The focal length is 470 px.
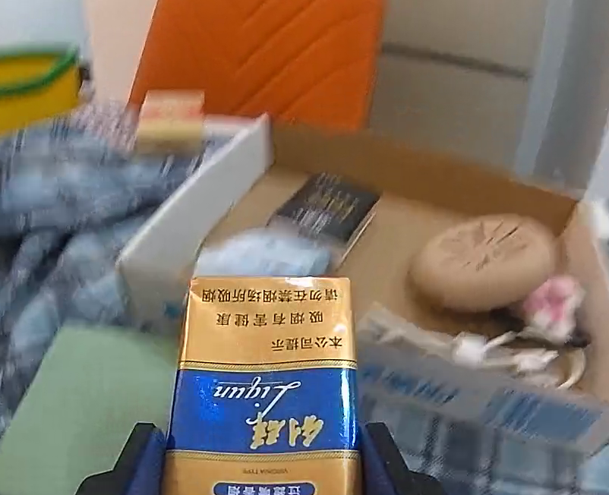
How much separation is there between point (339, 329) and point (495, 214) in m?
0.224

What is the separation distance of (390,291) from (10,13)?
315.7cm

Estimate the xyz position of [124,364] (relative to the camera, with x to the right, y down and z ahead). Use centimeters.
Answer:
(-7.9, 5.0, 18.9)

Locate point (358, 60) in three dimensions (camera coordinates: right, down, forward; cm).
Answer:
(5.6, -18.6, 43.4)

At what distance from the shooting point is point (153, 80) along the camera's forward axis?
59.3cm

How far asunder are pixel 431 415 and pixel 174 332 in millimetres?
124

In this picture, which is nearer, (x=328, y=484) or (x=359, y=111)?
(x=328, y=484)

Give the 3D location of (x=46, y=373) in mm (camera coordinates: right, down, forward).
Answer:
(-115, 54, 180)

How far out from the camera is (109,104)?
16.09 inches

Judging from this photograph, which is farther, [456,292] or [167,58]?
[167,58]

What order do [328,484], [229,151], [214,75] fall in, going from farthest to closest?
[214,75], [229,151], [328,484]

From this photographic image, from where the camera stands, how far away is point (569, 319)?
209mm

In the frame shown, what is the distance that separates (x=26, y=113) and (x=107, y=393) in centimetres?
29.1

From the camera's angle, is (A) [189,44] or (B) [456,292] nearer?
(B) [456,292]

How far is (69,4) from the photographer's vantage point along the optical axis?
8.660ft

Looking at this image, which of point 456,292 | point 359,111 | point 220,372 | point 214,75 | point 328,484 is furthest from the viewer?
point 214,75

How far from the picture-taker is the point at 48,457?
0.490 ft

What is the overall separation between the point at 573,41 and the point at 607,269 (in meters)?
1.351

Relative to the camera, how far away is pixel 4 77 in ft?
1.284

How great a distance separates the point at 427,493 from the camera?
0.268 feet

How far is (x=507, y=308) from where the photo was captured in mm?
225

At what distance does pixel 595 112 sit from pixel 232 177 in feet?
3.790

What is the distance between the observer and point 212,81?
549 mm
